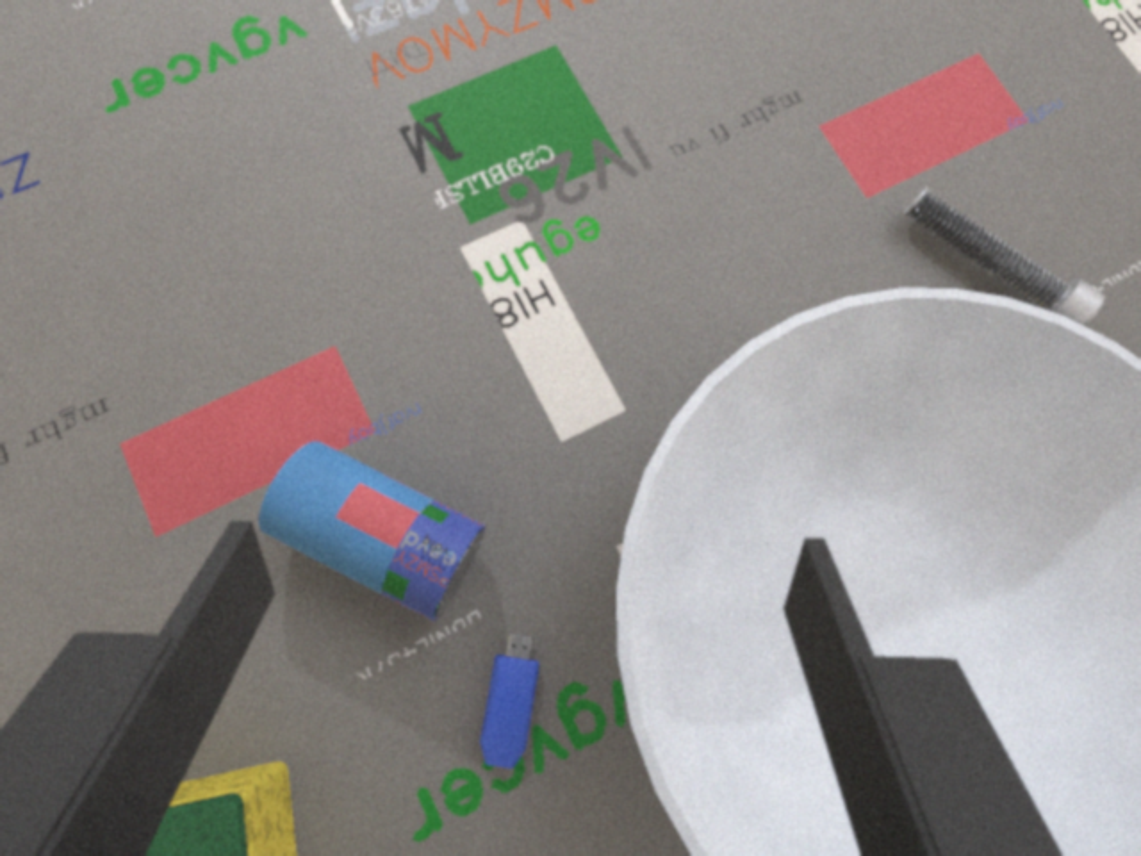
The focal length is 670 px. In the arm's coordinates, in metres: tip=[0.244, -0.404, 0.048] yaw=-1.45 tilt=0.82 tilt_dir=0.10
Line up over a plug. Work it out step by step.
Plug: at (508, 703)
Spot straight below the gripper: (537, 570)
Gap right in the image ≈ -0.008 m
Gap up in the image ≈ -0.041 m
Image right, in the arm's axes = (cos(yaw), sin(yaw)) = (cos(-1.45), sin(-1.45)) = (0.121, -0.993)
Image up, in the arm's axes = (-sin(yaw), cos(yaw)) = (0.993, 0.121)
Move = gap right · image right + gap up · image up = -0.008 · (0.121, -0.993) + (-0.041) · (0.993, 0.121) = (-0.042, 0.003) m
New position = tip + move = (0.244, -0.404) + (-0.042, 0.003) = (0.202, -0.401) m
Distance to move = √((-0.042)² + 0.003²) = 0.042 m
Lined up to begin with (within 0.02 m)? 0.042 ≥ 0.02, so no
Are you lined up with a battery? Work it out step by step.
Battery: at (371, 528)
Spot straight below the gripper: (537, 570)
Gap right in the image ≈ -0.049 m
Gap up in the image ≈ 0.011 m
Image right, in the arm's axes = (cos(yaw), sin(yaw)) = (cos(-1.45), sin(-1.45)) = (0.121, -0.993)
Image up, in the arm's axes = (-sin(yaw), cos(yaw)) = (0.993, 0.121)
Move = gap right · image right + gap up · image up = -0.049 · (0.121, -0.993) + 0.011 · (0.993, 0.121) = (0.005, 0.050) m
New position = tip + move = (0.244, -0.404) + (0.005, 0.050) = (0.249, -0.354) m
Distance to move = √(0.005² + 0.050²) = 0.050 m
Lined up (within 0.02 m)? 0.050 ≥ 0.02, so no
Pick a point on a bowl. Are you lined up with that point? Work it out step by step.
Bowl: at (933, 543)
Spot straight below the gripper: (537, 570)
Gap right in the image ≈ 0.136 m
Gap up in the image ≈ 0.014 m
Image right, in the arm's axes = (cos(yaw), sin(yaw)) = (cos(-1.45), sin(-1.45)) = (0.121, -0.993)
Image up, in the arm's axes = (-sin(yaw), cos(yaw)) = (0.993, 0.121)
Move = gap right · image right + gap up · image up = 0.136 · (0.121, -0.993) + 0.014 · (0.993, 0.121) = (0.030, -0.133) m
New position = tip + move = (0.244, -0.404) + (0.030, -0.133) = (0.274, -0.537) m
Distance to move = √(0.030² + (-0.133)²) = 0.136 m
Lined up (within 0.02 m)? 0.136 ≥ 0.02, so no
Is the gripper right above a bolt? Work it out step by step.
Bolt: at (1006, 261)
Spot straight below the gripper: (537, 570)
Gap right in the image ≈ 0.166 m
Gap up in the image ≈ 0.116 m
Image right, in the arm's axes = (cos(yaw), sin(yaw)) = (cos(-1.45), sin(-1.45)) = (0.121, -0.993)
Image up, in the arm's axes = (-sin(yaw), cos(yaw)) = (0.993, 0.121)
Move = gap right · image right + gap up · image up = 0.166 · (0.121, -0.993) + 0.116 · (0.993, 0.121) = (0.135, -0.151) m
New position = tip + move = (0.244, -0.404) + (0.135, -0.151) = (0.379, -0.555) m
Distance to move = √(0.135² + (-0.151)²) = 0.203 m
Lined up (within 0.02 m)? 0.203 ≥ 0.02, so no
